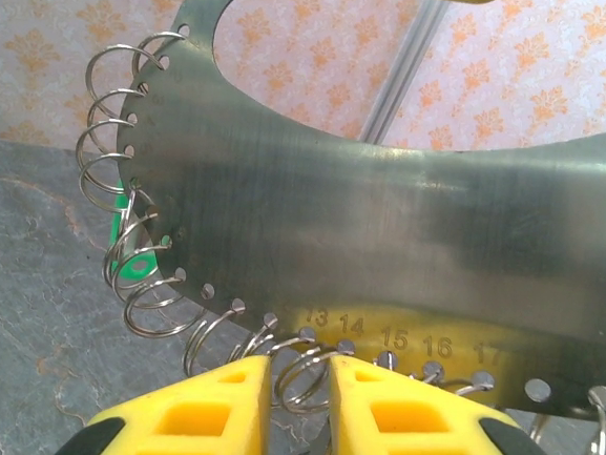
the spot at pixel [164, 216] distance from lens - 12 centimetres
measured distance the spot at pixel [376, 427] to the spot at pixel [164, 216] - 8 centimetres
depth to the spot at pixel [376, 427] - 6 centimetres
